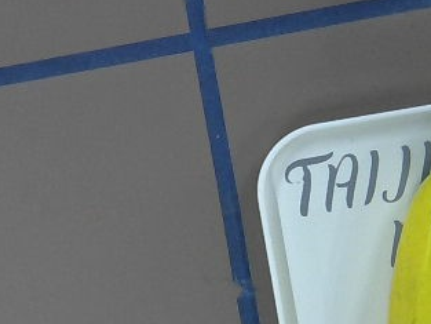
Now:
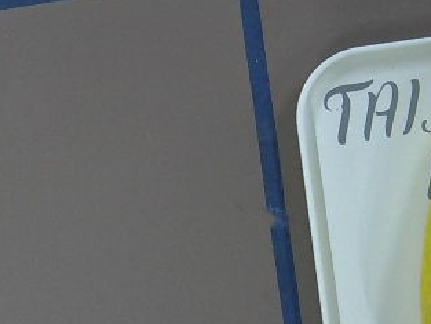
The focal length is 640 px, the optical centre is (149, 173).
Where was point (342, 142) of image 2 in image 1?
[304, 214]
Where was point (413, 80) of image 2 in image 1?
[373, 152]
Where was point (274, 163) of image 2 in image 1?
[238, 236]
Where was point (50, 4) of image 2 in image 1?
[11, 87]
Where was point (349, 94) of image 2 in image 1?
[309, 167]
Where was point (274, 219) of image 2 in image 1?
[240, 290]
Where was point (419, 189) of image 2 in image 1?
[382, 257]
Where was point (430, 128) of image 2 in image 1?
[390, 198]
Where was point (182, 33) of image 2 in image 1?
[143, 112]
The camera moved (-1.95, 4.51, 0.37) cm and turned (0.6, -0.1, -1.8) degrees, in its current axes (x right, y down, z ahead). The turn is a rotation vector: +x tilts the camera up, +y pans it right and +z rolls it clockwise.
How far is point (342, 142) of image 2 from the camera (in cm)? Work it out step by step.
Match in image 1: (304, 214)
Lens distortion: small
Without the rotation = (304, 214) rotated by (-0.6, 0.1, 1.8) degrees = (304, 226)
Shift in y = 226 - 142 = 84 px
Pixels from centre = 226 - 173 = 53 px
Depth = (focal length × move down - pixels from centre × move ahead) / shift = (640 × 4.51 - 53 × 0.37) / 84 = (2886.4 - 19.61) / 84 = 2866.79 / 84 = 34.1 cm
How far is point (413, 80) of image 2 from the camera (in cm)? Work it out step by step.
Match in image 1: (373, 152)
Lens distortion: small
Without the rotation = (373, 152) rotated by (-0.6, 0.1, 1.8) degrees = (375, 166)
Shift in y = 166 - 80 = 86 px
Pixels from centre = 166 - 173 = -7 px
Depth = (focal length × move down - pixels from centre × move ahead) / shift = (640 × 4.51 - (-7) × 0.37) / 86 = (2886.4 - (-2.59)) / 86 = 2888.99 / 86 = 33.6 cm
